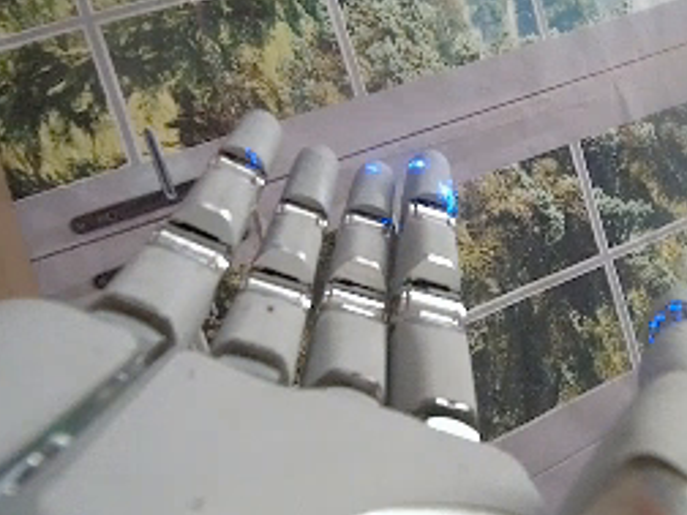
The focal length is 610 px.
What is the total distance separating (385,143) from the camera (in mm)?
565

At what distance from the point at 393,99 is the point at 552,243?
0.204 m

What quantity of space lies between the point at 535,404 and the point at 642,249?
0.189 metres

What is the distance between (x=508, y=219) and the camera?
22.86 inches

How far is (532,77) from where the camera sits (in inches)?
22.82

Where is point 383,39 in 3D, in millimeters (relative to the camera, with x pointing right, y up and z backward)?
(41, 187, -564)

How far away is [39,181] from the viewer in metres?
0.537

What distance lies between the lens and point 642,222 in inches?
23.51

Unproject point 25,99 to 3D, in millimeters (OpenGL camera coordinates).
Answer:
(-245, 117, -536)

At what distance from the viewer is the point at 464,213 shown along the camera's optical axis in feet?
1.885

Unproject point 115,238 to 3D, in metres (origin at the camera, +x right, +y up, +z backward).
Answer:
(-0.179, 0.015, -0.541)

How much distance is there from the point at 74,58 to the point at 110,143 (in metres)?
0.068

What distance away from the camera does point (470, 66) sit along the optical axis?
57.2cm

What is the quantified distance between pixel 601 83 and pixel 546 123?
0.074m

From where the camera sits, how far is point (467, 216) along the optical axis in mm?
575

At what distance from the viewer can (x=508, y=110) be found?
578 millimetres
